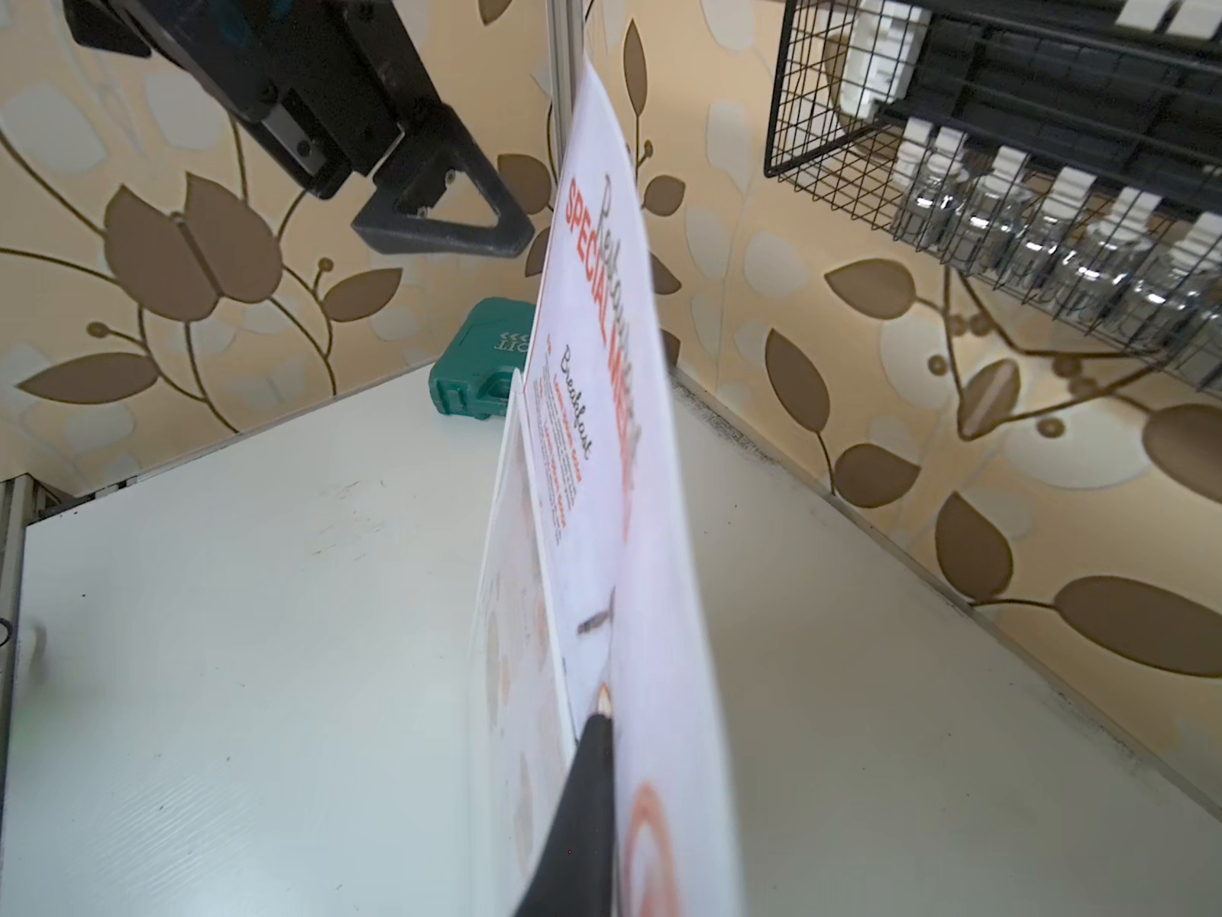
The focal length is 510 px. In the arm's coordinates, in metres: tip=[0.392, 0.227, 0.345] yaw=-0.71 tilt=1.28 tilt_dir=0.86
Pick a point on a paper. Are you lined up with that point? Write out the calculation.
Paper: pixel (599, 409)
Spot straight below the gripper: (612, 742)
Gap right in the picture ≈ -0.004 m
Gap up in the picture ≈ 0.055 m
Picture right, in the arm's axes = (cos(yaw), sin(yaw)) = (cos(-0.71), sin(-0.71)) = (0.758, -0.652)
Picture up, in the arm's axes = (-sin(yaw), cos(yaw)) = (0.652, 0.758)
Move = gap right × picture right + gap up × picture up = -0.004 × (0.758, -0.652) + 0.055 × (0.652, 0.758) = (0.033, 0.044) m
New position = tip + move = (0.392, 0.227) + (0.033, 0.044) = (0.425, 0.271) m
Length of the move = √(0.033² + 0.044²) = 0.055 m
Lined up (within 0.02 m)? 0.055 ≥ 0.02, so no
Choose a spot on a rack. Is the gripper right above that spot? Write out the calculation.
Rack: pixel (1185, 122)
Spot straight below the gripper: (612, 742)
Gap right in the picture ≈ 0.186 m
Gap up in the picture ≈ 0.159 m
Picture right, in the arm's axes = (cos(yaw), sin(yaw)) = (cos(-0.71), sin(-0.71)) = (0.758, -0.652)
Picture up, in the arm's axes = (-sin(yaw), cos(yaw)) = (0.652, 0.758)
Move = gap right × picture right + gap up × picture up = 0.186 × (0.758, -0.652) + 0.159 × (0.652, 0.758) = (0.245, -0.001) m
New position = tip + move = (0.392, 0.227) + (0.245, -0.001) = (0.637, 0.226) m
Length of the move = √(0.245² + (-0.001)²) = 0.245 m
Lined up (within 0.02 m)? 0.245 ≥ 0.02, so no
